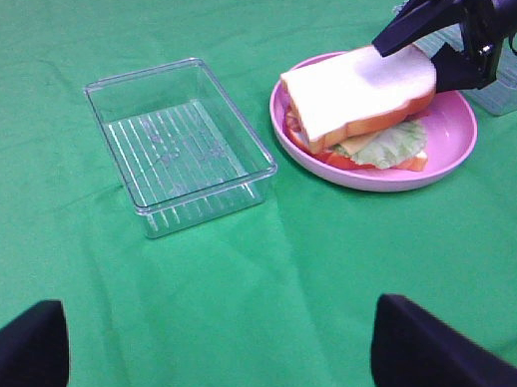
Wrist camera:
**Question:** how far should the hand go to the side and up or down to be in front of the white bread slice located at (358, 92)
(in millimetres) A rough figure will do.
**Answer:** Right 143 millimetres, up 2 millimetres.

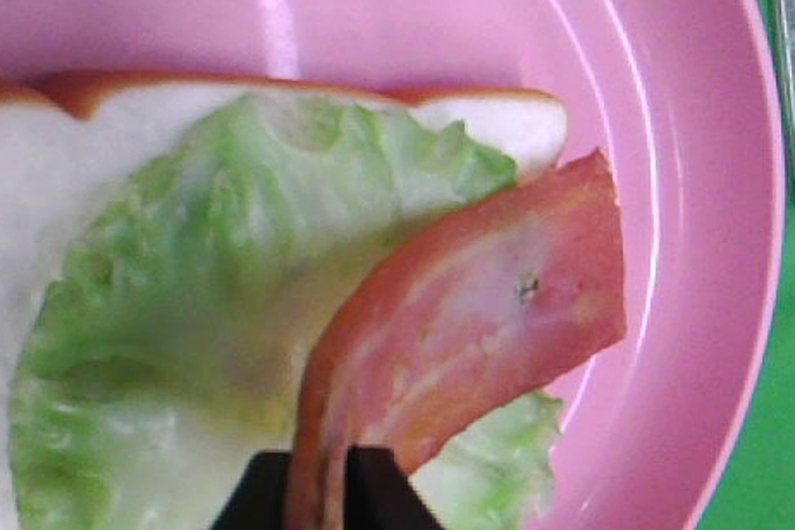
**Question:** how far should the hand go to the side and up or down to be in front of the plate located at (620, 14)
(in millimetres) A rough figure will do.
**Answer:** Right 66 millimetres, up 62 millimetres.

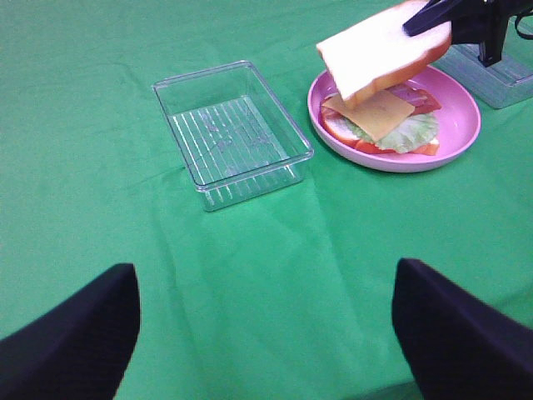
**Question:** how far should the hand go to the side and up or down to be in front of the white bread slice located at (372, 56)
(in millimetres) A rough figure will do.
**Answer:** Right 120 millimetres, up 41 millimetres.

